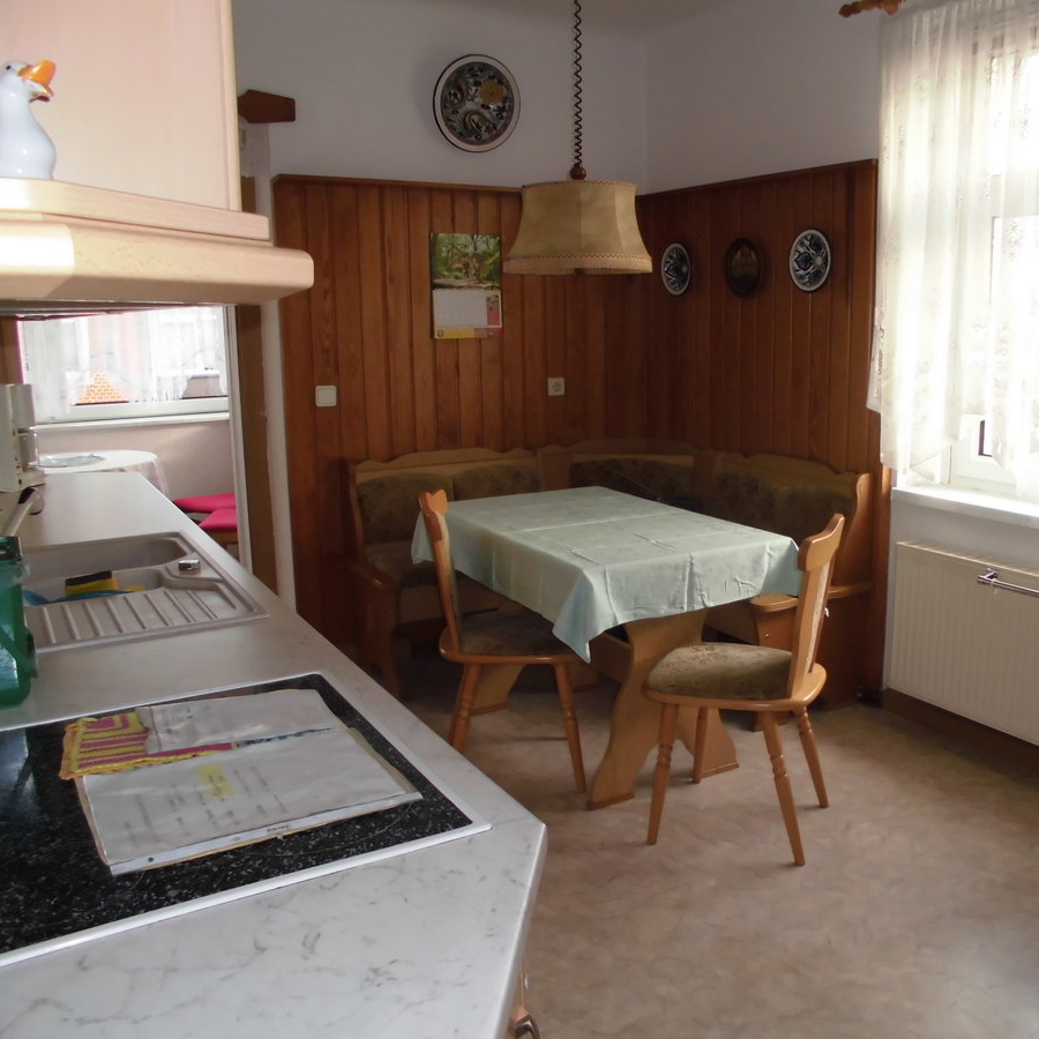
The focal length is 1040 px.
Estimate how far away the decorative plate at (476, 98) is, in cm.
431.7
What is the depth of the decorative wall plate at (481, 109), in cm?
431.7
